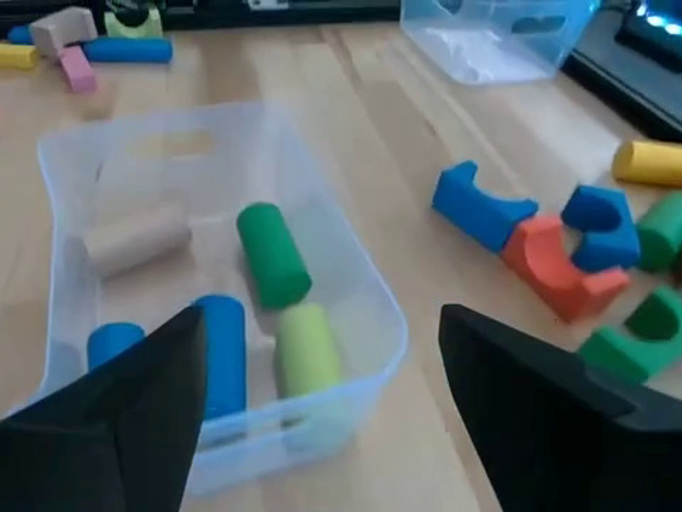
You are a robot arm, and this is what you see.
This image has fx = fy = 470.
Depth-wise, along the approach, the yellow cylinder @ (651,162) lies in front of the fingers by 0.259 m.
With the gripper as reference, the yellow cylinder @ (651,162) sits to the right.
